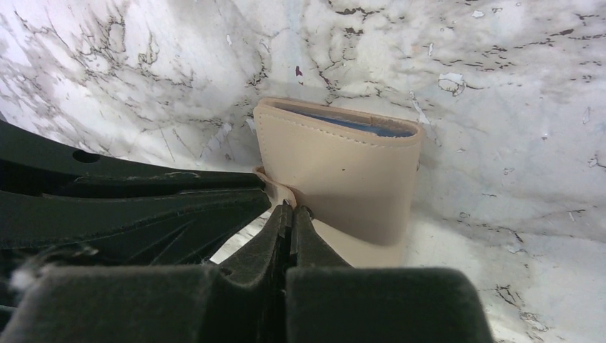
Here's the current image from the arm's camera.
<question>Does the card holder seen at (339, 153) sit on the left-hand side of the gripper in this picture? Answer yes or no.</question>
<answer>No.</answer>
